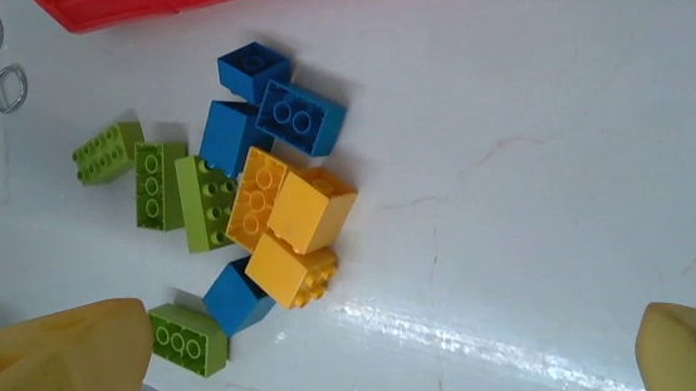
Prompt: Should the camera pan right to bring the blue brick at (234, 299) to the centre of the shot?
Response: no

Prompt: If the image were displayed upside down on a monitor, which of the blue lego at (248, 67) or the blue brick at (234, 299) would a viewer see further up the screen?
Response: the blue brick

